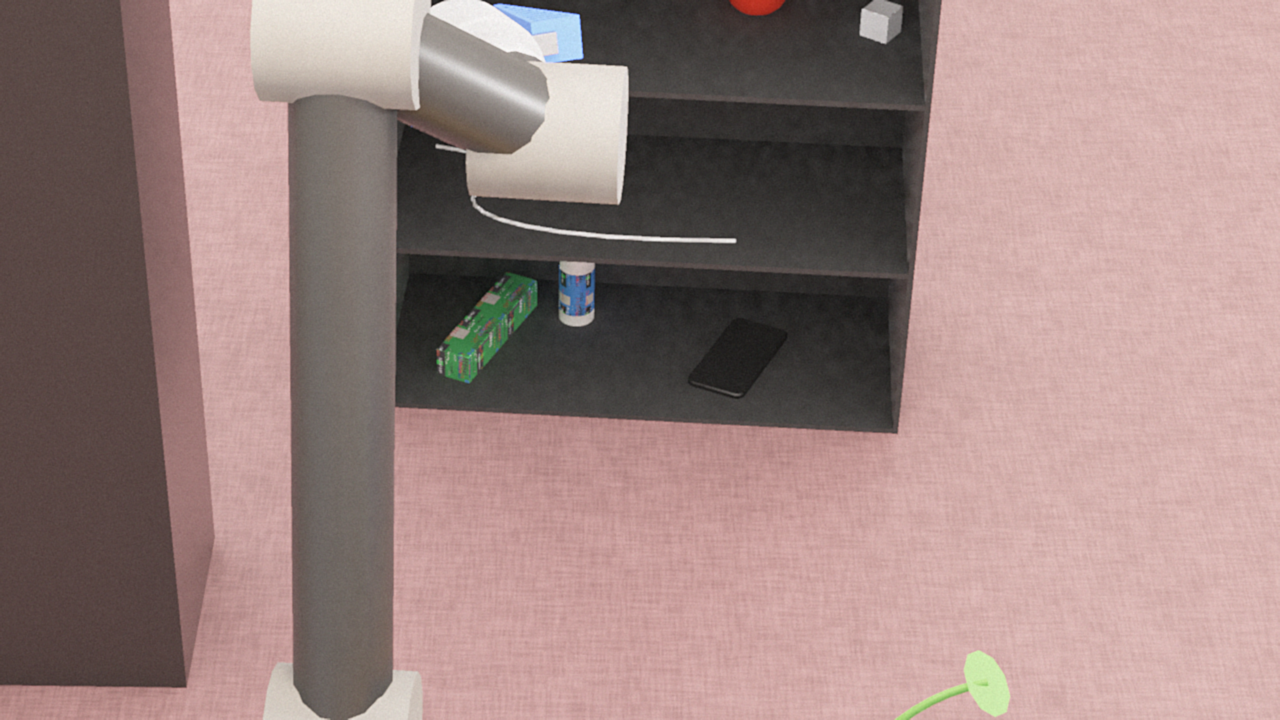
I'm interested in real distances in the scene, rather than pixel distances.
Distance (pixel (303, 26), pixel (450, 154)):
2.1 metres
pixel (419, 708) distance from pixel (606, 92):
0.4 metres
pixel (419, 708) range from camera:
1.6 metres
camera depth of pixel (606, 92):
1.4 metres
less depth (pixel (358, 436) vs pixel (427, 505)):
Pixel (358, 436)
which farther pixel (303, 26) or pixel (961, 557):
Pixel (961, 557)
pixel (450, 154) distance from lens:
3.4 metres
